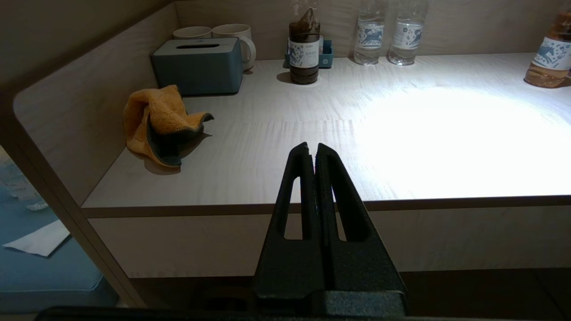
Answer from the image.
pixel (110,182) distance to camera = 41.0 centimetres
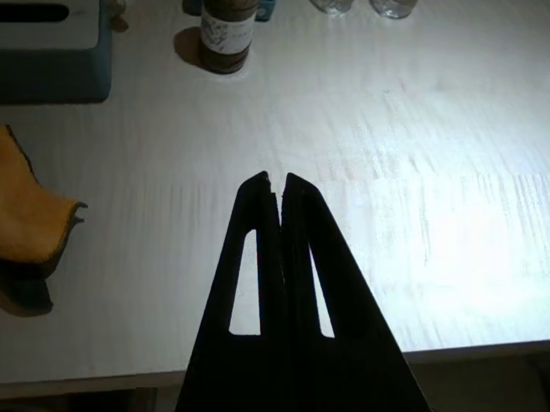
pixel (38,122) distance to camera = 54.5 centimetres
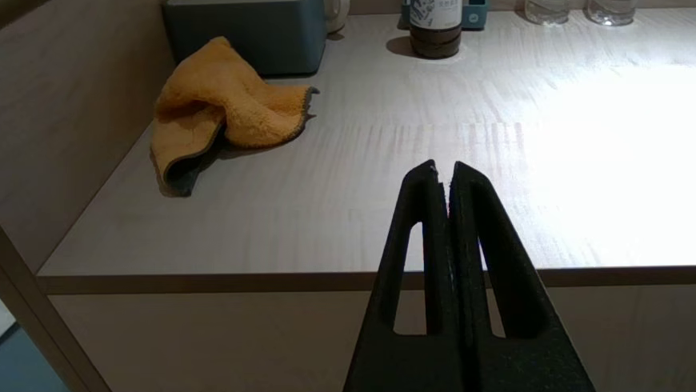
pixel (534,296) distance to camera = 9.1 centimetres
